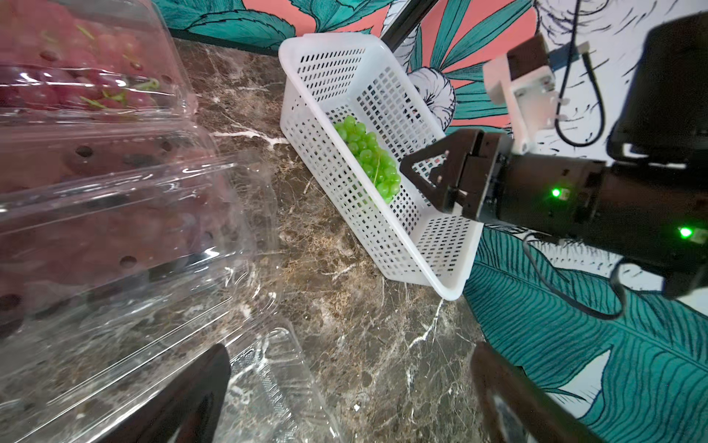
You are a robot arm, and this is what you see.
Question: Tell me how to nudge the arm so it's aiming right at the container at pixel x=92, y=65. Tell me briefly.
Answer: That's 20.7 cm left and 9.8 cm up.

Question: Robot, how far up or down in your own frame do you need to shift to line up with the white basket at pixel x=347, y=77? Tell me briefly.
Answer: Target offset 9.2 cm up.

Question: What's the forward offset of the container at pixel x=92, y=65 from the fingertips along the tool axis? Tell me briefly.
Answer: It's 16.8 cm.

